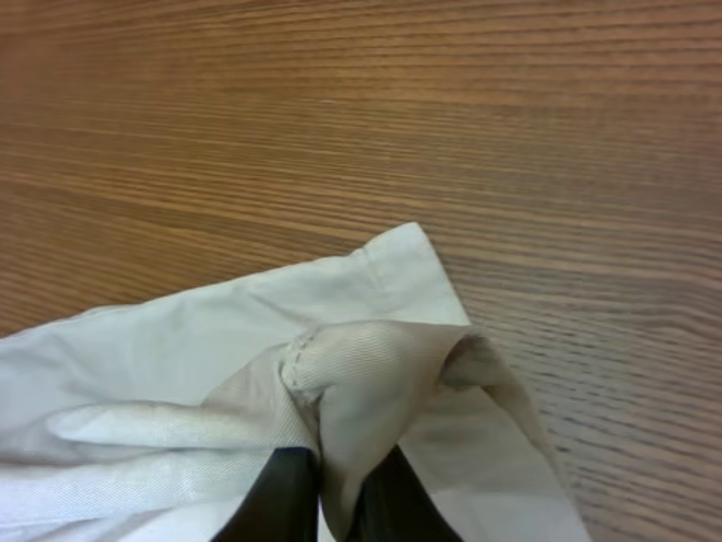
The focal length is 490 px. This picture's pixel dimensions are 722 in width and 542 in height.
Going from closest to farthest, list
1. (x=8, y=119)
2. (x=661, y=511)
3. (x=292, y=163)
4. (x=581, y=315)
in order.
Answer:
(x=661, y=511) → (x=581, y=315) → (x=292, y=163) → (x=8, y=119)

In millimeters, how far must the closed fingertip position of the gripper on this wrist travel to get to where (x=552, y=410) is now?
130

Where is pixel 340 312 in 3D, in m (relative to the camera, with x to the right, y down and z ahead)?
(-0.010, 0.019, 0.228)

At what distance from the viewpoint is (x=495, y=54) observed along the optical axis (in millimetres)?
259

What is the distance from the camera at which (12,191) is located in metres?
0.300

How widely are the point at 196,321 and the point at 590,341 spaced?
17.9cm

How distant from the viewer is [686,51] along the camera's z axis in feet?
0.778

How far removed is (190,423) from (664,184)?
0.236 metres

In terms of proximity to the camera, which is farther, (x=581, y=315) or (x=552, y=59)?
(x=552, y=59)

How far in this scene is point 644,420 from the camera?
0.617 ft

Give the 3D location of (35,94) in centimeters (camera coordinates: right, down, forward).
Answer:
(-22.9, -12.4, 32.9)

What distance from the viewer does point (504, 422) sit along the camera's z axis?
0.198 meters

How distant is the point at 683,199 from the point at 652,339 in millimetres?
64

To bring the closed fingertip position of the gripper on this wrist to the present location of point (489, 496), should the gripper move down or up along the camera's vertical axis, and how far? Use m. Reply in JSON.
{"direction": "down", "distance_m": 0.052}

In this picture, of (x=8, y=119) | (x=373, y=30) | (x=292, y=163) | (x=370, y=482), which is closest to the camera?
(x=370, y=482)

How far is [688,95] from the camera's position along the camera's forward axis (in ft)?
0.753

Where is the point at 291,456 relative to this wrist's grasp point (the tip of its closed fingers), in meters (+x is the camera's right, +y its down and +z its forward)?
(-0.006, -0.005, -0.019)

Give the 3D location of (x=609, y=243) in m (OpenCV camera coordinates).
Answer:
(0.106, -0.012, 0.214)

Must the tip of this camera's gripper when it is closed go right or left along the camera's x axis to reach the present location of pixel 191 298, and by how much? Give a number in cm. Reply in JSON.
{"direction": "left", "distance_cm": 8.1}

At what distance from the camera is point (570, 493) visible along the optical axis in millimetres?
183

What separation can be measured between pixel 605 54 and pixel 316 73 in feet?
0.495

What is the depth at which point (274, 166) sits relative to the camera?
264 millimetres

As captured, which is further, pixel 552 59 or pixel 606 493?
pixel 552 59

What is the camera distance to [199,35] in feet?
1.027

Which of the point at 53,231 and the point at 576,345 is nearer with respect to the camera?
the point at 576,345

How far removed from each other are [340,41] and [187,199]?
5.06 inches
